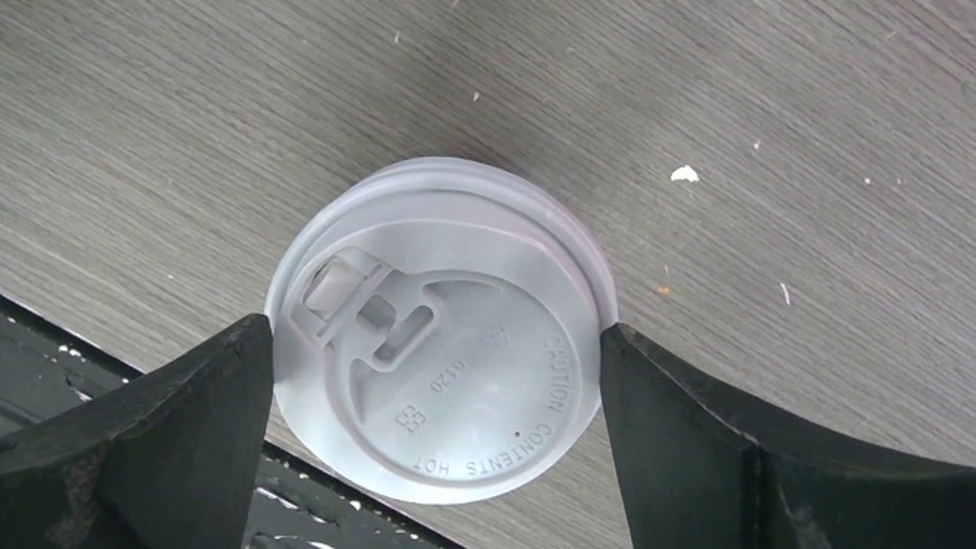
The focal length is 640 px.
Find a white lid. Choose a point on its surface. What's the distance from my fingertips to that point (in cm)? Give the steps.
Where the fingertips would meet: at (437, 338), depth ≈ 14.9 cm
White lid: at (442, 300), depth ≈ 14.4 cm
Forward = object depth - fingertip depth = 14.4 - 14.9 = -0.5 cm
Right of the fingertips ≈ 0.1 cm
Down from the fingertips ≈ -0.9 cm
Total distance = √(forward² + right² + down²) = √((-0.5)² + 0.1² + (-0.9)²) = 1.0 cm
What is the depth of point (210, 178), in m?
0.243
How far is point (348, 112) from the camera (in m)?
0.234
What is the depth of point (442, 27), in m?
0.224
